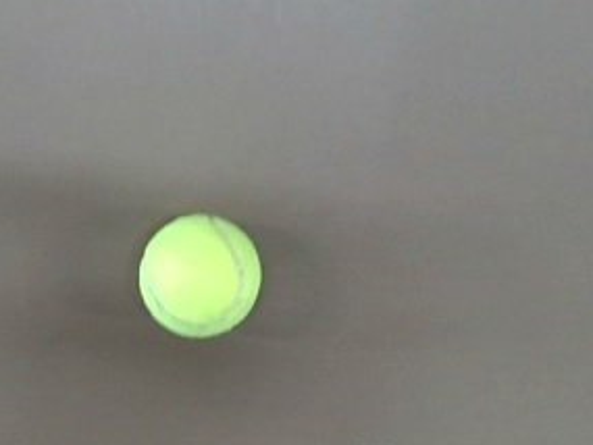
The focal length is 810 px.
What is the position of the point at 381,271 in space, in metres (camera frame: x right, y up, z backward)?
(0.048, -0.028, -0.491)

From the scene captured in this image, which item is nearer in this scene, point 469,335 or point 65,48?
point 65,48

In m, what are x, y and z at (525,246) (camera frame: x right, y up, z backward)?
(0.131, -0.013, -0.498)

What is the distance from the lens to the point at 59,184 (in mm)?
453

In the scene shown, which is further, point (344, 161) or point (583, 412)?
point (583, 412)

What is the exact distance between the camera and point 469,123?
0.477 meters

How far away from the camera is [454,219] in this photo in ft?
1.605

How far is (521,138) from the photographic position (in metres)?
0.483

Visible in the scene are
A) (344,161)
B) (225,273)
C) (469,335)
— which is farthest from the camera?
(469,335)

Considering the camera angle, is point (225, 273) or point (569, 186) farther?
point (569, 186)

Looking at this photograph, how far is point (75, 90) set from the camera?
443 mm

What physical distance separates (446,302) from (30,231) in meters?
0.249

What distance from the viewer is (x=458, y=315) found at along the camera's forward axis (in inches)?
19.79

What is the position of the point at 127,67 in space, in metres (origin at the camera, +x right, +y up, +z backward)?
(-0.095, 0.088, -0.444)

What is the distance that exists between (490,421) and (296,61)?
24.8 cm

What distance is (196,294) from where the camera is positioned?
0.424 m

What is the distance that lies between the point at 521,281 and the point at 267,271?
0.150 metres

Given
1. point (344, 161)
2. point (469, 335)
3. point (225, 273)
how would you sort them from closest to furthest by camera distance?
point (225, 273)
point (344, 161)
point (469, 335)

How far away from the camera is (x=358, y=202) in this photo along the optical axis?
0.480m

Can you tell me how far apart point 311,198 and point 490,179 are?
104mm

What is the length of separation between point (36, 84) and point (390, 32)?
202mm

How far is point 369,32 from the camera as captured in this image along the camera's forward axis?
458 mm

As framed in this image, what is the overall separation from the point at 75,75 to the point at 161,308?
13.9 centimetres
